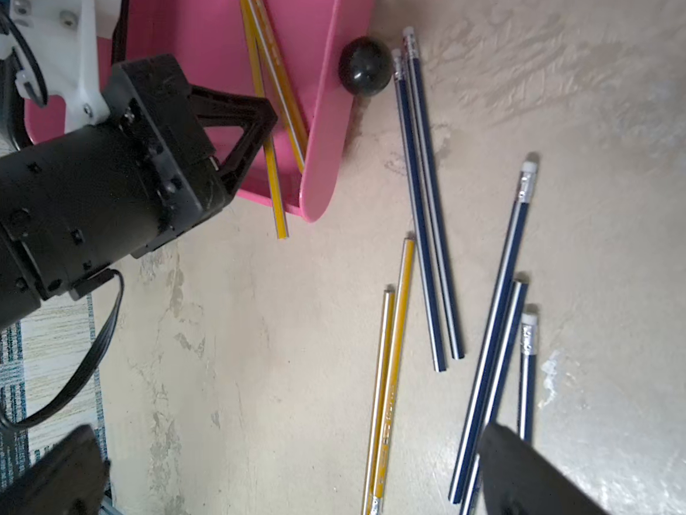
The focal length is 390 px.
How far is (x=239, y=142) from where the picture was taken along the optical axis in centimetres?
21.4

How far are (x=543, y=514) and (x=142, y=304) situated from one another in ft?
1.829

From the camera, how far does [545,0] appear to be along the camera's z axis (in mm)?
207

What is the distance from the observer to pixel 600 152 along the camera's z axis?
0.661ft

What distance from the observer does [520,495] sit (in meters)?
0.089

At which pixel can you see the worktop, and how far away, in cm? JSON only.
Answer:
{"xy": [646, 122], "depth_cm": 19.0}

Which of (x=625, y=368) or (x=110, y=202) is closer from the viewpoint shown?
(x=110, y=202)

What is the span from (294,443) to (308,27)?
31.4 centimetres

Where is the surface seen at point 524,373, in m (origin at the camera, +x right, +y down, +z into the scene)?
(0.094, 0.056, 0.229)

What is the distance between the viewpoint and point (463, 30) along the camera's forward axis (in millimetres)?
232

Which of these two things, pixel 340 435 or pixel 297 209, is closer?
pixel 297 209

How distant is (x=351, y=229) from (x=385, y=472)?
162 mm

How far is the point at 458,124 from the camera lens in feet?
0.787

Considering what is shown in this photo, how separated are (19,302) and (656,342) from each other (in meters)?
0.263

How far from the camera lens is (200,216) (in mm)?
171

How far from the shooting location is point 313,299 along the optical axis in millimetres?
325

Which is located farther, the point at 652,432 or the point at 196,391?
the point at 196,391

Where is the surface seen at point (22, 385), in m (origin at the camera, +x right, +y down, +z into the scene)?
(-0.561, 0.210, 0.633)
